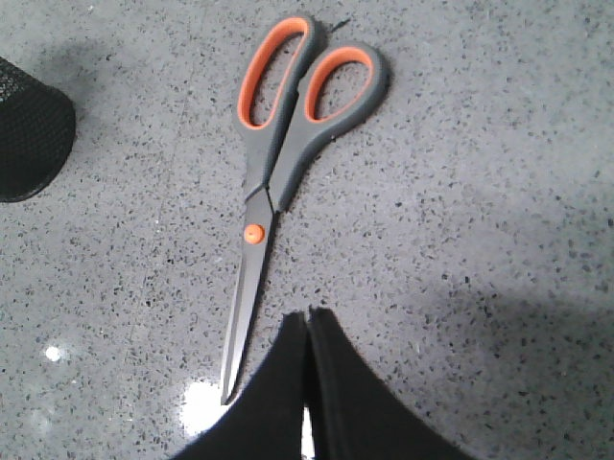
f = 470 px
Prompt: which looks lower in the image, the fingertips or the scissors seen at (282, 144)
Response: the fingertips

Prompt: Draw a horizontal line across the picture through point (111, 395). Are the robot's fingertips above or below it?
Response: above

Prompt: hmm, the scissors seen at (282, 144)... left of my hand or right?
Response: left

